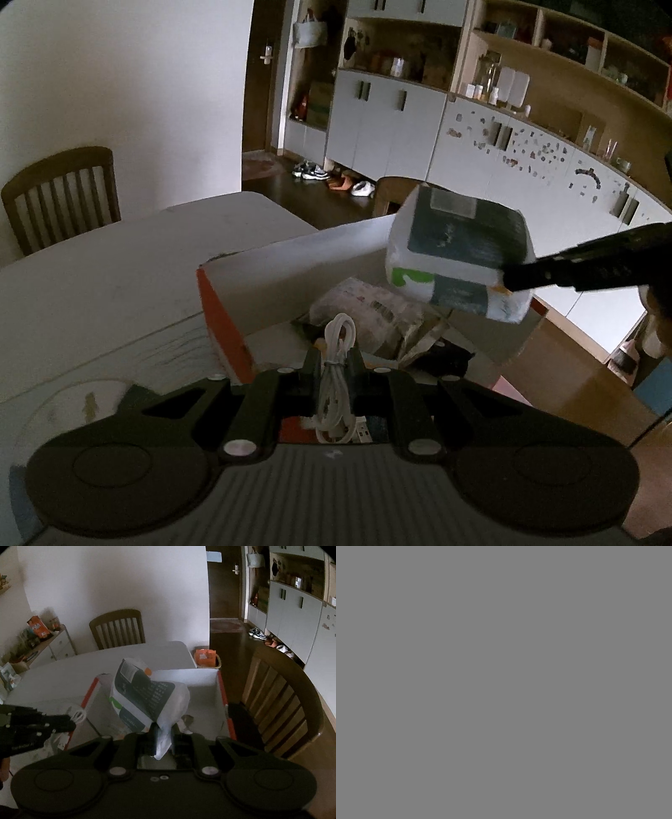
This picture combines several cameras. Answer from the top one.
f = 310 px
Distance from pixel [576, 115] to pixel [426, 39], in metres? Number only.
1.182
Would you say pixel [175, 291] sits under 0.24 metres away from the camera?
No.
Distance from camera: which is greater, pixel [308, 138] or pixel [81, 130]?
pixel [308, 138]
